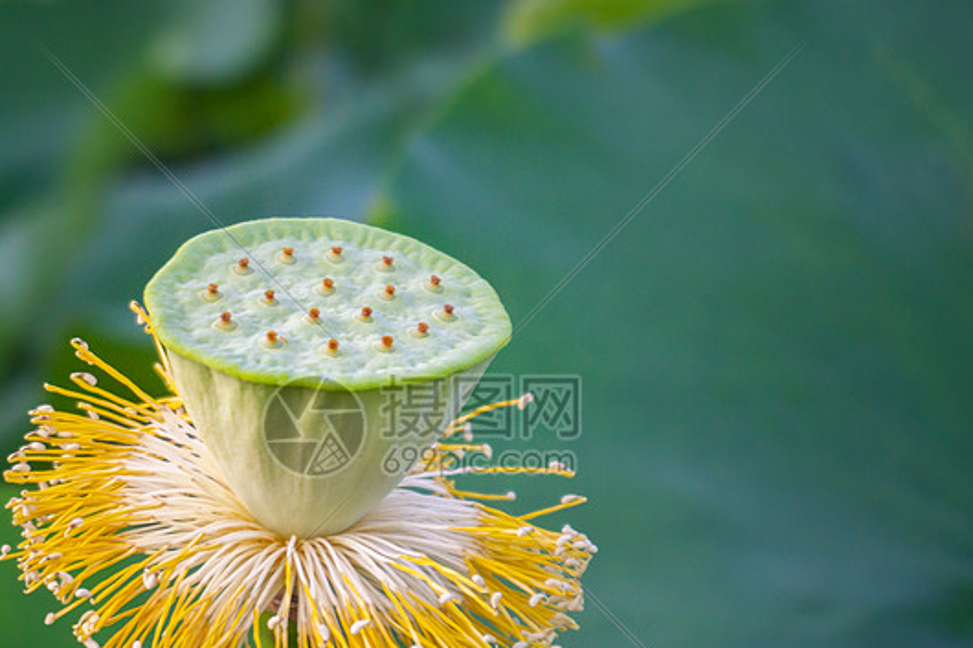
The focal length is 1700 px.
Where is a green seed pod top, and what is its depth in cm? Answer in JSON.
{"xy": [322, 307], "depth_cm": 19.9}
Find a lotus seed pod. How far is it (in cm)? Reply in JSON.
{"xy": [322, 358], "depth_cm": 19.1}
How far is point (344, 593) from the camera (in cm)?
20.6
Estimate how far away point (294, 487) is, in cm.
20.3
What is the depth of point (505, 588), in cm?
22.2
